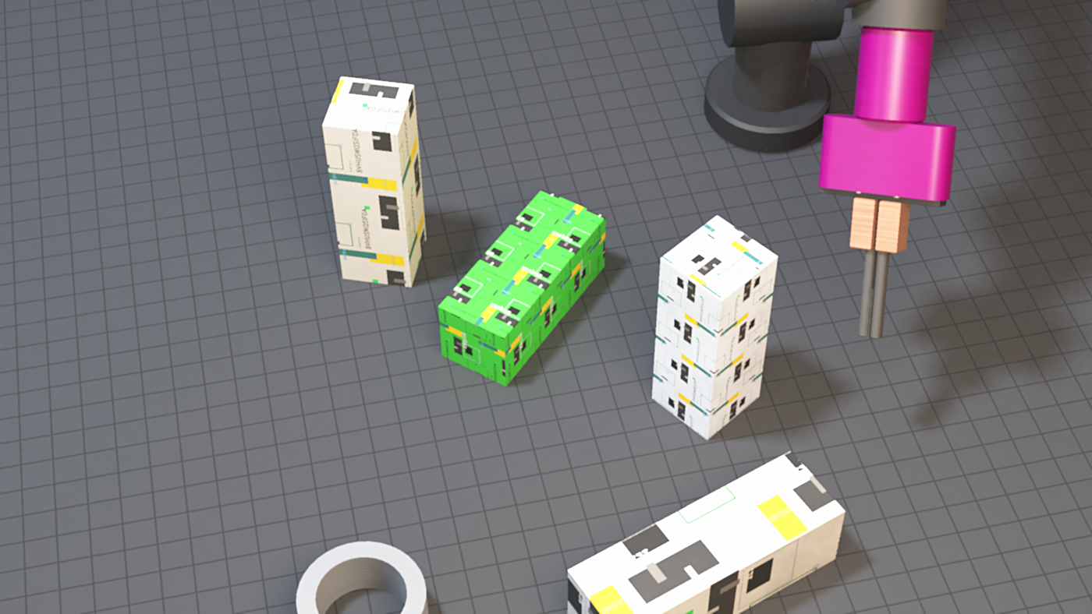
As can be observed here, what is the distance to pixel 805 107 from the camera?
189.9 cm

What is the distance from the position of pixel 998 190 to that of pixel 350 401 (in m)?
0.707

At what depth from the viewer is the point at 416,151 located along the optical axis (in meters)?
1.721

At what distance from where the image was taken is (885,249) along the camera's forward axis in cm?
153.3

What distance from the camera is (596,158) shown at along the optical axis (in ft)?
6.232

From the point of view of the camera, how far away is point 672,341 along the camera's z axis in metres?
1.601

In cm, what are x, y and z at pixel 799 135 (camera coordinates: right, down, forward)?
(26.6, -18.0, 189.0)

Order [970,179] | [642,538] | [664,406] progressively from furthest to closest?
[970,179]
[664,406]
[642,538]

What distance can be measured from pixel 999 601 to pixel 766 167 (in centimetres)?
55.4

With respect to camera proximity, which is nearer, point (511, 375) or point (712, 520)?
point (712, 520)

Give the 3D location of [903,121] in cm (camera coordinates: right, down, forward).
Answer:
(29.8, -15.5, 149.9)

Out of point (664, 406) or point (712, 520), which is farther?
point (664, 406)

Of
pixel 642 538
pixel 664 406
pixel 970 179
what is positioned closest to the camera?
pixel 642 538

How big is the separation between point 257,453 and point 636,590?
397 mm

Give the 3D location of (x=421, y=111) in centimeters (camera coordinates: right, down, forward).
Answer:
(-13.5, -21.2, 194.9)

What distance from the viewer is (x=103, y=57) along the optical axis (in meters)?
2.012

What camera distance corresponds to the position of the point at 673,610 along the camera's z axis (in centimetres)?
145.5

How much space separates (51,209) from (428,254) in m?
0.397

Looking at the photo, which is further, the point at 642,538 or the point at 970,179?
the point at 970,179

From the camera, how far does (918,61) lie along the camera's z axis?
149.2 cm

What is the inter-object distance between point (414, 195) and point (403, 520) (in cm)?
32.9

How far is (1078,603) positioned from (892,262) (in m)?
0.412

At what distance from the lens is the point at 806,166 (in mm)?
1890
